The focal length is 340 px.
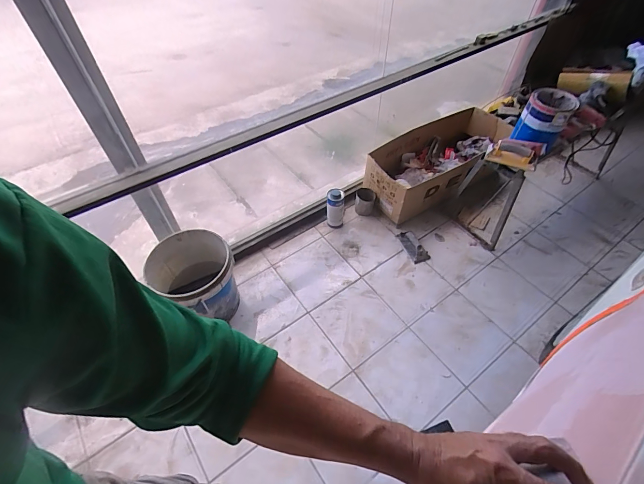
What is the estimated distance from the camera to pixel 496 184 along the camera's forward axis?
1.826 m

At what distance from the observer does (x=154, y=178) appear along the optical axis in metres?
1.177

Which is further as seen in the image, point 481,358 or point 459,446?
point 481,358

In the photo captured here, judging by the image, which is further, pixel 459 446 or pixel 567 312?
pixel 567 312

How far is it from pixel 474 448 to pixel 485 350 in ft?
3.876

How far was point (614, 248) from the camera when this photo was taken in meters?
1.701

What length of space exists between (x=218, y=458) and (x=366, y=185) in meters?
1.370

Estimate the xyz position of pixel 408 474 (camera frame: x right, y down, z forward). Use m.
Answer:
(0.086, 0.230, 0.338)

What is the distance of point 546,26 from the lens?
2.103 m

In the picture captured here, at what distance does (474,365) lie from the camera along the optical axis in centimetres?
133.8

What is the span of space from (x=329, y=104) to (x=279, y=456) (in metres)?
1.375

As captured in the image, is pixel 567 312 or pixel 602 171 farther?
pixel 602 171

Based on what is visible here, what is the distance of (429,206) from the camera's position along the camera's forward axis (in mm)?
1803

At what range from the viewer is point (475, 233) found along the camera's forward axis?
5.827 feet

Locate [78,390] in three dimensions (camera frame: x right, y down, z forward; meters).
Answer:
(-0.166, 0.101, 0.232)

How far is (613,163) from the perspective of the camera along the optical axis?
2.108 metres

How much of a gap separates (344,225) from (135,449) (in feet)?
4.239

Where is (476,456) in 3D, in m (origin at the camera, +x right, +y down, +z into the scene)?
(0.149, 0.206, 0.328)

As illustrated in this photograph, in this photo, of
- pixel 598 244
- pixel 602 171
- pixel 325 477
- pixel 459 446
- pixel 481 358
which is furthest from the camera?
pixel 602 171

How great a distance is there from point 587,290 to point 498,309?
458mm

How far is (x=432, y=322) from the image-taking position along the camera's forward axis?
1.470 metres

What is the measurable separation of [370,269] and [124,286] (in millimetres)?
1464

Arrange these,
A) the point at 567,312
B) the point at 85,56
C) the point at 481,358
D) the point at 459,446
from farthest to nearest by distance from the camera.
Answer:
the point at 567,312 > the point at 481,358 > the point at 85,56 > the point at 459,446
